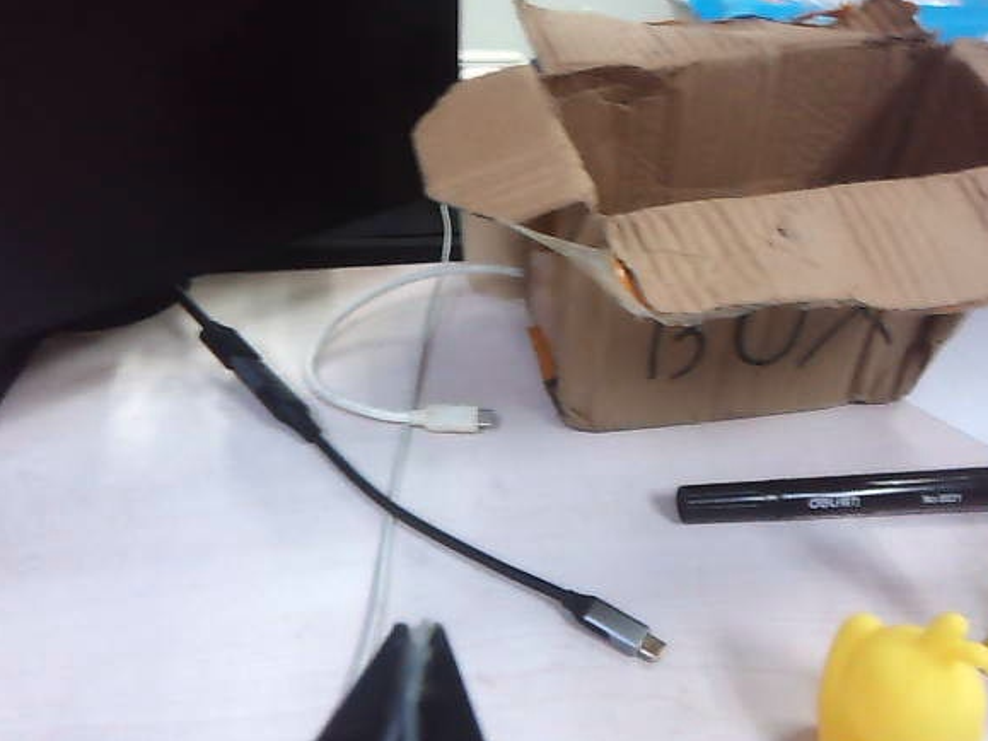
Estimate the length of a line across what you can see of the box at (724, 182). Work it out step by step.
Physical span ≈ 18.5 cm
Endpoints: (719, 25), (732, 415)
Apparent span = √((732 - 719)² + (415 - 25)²) = 390 px
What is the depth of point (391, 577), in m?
0.288
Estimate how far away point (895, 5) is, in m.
0.384
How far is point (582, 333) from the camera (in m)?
0.327
